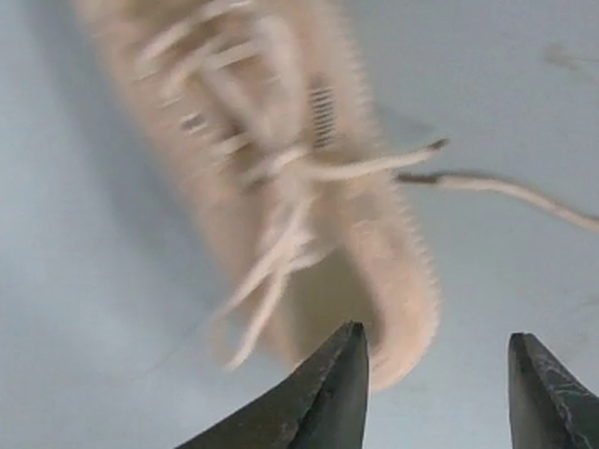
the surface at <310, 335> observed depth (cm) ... 27.2
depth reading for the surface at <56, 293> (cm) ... 36.6
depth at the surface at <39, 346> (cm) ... 37.0
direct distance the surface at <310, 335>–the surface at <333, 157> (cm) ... 6.9
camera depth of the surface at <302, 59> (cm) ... 27.8
